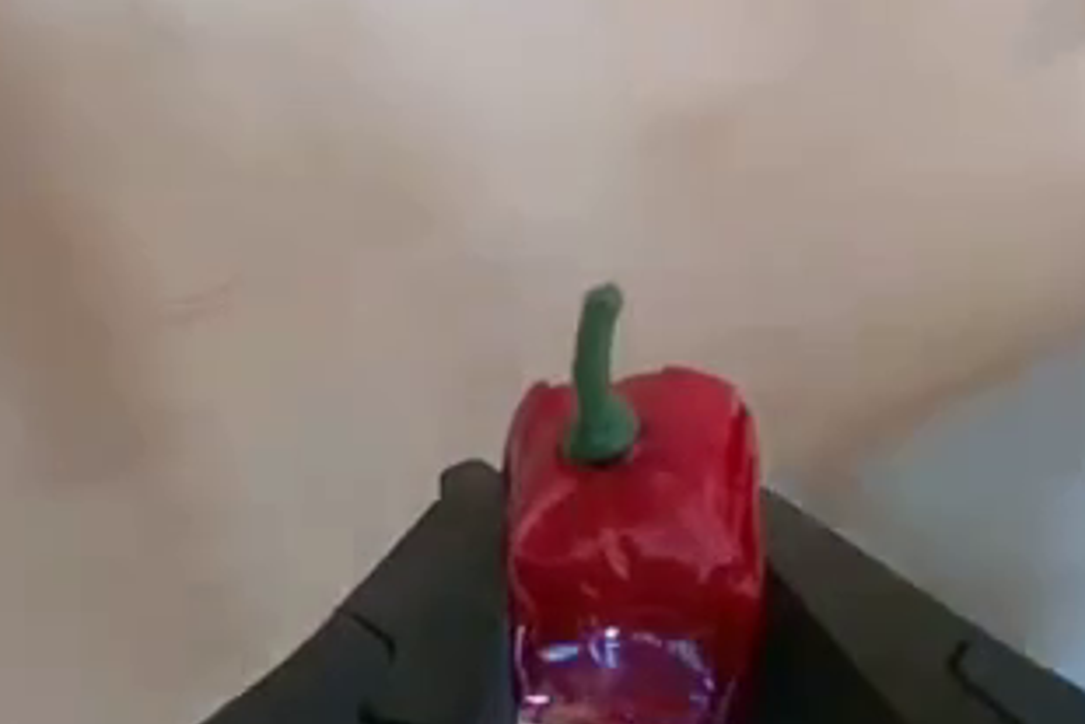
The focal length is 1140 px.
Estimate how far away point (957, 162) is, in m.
0.223
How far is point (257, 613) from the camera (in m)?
0.203
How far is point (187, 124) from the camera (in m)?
0.181
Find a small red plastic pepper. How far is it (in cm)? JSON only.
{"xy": [635, 470], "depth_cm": 8.3}
